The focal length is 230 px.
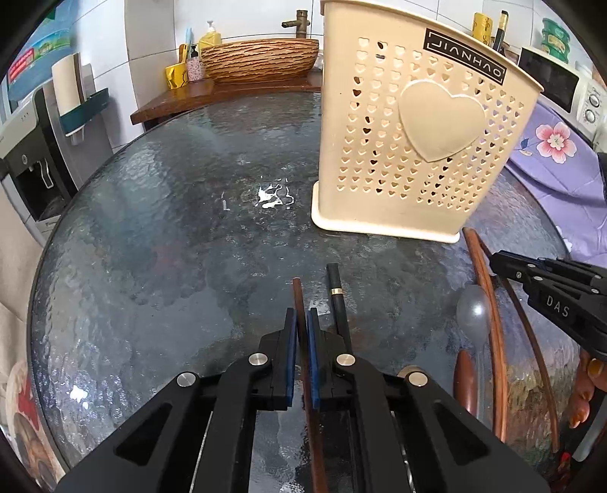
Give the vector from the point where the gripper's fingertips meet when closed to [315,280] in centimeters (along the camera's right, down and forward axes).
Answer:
(0.9, -1.9, 2.0)

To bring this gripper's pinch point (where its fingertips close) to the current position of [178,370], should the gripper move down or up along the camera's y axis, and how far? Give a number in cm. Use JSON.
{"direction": "down", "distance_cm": 3.2}

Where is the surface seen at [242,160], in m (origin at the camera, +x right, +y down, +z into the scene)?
(-0.067, -0.106, 0.241)

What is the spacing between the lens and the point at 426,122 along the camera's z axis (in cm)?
9.8

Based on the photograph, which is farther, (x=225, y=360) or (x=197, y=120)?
(x=197, y=120)

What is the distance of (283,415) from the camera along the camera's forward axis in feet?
0.327

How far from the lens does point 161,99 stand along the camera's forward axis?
1.721 feet

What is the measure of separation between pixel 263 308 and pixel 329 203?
8.3 cm

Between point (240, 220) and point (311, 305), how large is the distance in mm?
91

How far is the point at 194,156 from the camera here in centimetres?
25.0

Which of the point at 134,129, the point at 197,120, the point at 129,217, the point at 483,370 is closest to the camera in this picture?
the point at 483,370

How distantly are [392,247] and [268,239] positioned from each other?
0.309ft

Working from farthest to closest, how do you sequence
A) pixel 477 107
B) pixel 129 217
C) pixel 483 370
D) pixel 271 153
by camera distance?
pixel 271 153
pixel 129 217
pixel 483 370
pixel 477 107

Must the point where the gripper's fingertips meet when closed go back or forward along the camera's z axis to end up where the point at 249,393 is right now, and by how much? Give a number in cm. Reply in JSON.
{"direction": "back", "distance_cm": 6.9}

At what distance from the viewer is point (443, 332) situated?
12.8 cm

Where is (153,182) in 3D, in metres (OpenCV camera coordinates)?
(-0.172, -0.084, 0.219)

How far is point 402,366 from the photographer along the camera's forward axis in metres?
0.116

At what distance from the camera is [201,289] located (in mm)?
142

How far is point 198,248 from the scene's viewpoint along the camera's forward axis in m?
0.163

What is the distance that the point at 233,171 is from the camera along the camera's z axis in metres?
0.227

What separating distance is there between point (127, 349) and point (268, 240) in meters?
0.129

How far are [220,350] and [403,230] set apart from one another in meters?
0.155

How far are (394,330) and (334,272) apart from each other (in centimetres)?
5.3

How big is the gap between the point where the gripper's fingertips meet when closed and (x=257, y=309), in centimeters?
2.8

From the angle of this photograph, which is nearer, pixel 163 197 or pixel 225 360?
pixel 225 360

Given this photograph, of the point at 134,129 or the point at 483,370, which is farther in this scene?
the point at 134,129

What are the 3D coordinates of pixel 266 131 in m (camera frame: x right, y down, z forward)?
(-0.052, -0.175, 0.294)
